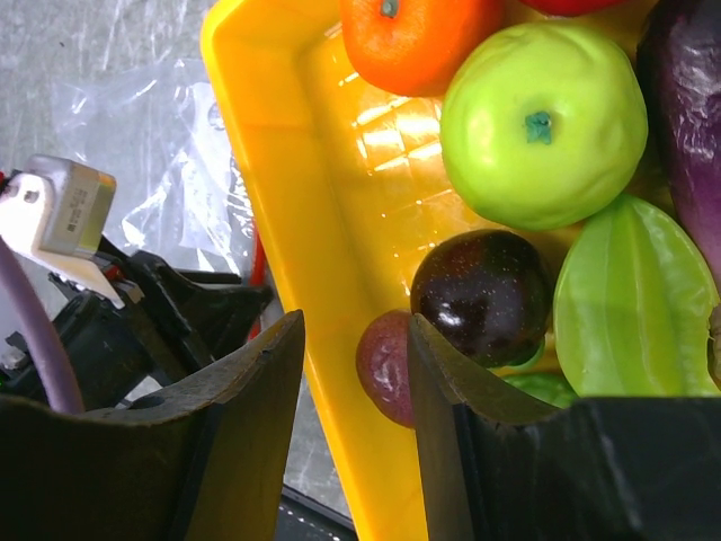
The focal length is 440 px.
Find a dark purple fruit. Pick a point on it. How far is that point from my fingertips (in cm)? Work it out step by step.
Where the fingertips would meet: pixel (353, 322), depth ≈ 14.9 cm
Dark purple fruit: pixel (481, 287), depth ≈ 18.7 cm
Forward = object depth - fingertip depth = 18.7 - 14.9 = 3.8 cm
Right of the fingertips ≈ 5.3 cm
Down from the fingertips ≈ -1.0 cm
Straight-line distance = sqrt(forward^2 + right^2 + down^2) = sqrt(3.8^2 + 5.3^2 + (-1.0)^2) = 6.6 cm
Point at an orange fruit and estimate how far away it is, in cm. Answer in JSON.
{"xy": [407, 45], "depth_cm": 18.6}
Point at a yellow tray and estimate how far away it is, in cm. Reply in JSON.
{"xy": [354, 200], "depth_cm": 27.9}
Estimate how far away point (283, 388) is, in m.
0.119
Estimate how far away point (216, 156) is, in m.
0.349
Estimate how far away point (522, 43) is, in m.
0.150
